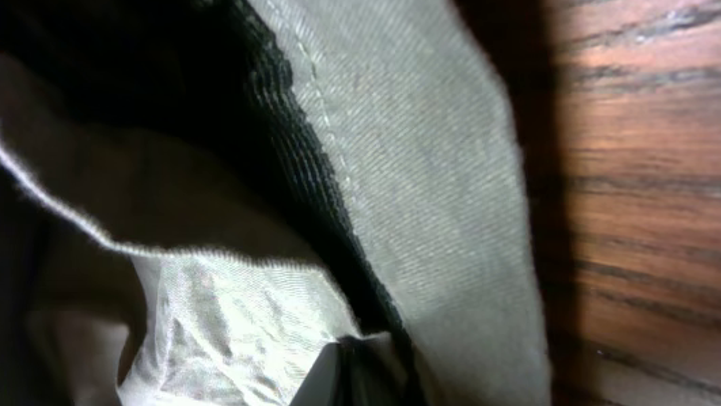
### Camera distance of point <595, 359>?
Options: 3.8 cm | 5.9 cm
5.9 cm

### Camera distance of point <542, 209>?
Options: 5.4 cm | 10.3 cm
5.4 cm

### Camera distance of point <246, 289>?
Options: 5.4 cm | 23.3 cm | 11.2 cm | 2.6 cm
11.2 cm

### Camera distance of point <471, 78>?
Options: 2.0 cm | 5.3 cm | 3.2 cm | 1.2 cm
5.3 cm

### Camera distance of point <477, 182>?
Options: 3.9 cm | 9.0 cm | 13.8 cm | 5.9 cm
5.9 cm

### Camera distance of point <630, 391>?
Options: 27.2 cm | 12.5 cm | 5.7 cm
5.7 cm

